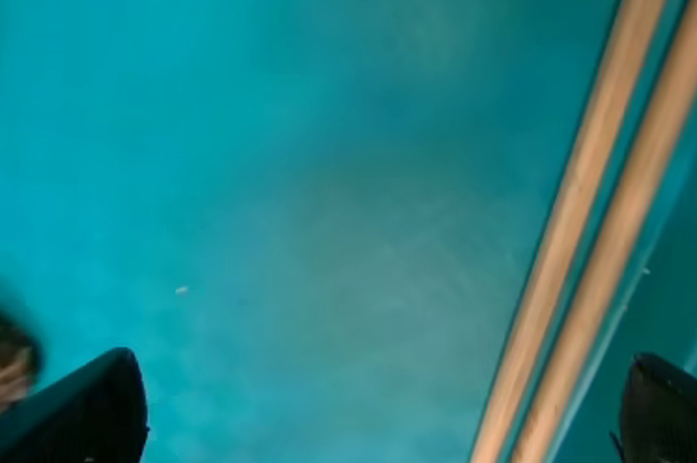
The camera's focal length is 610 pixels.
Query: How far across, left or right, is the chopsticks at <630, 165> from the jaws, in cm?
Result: 5.2 cm to the right
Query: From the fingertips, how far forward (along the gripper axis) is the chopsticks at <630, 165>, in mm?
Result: Approx. 42 mm
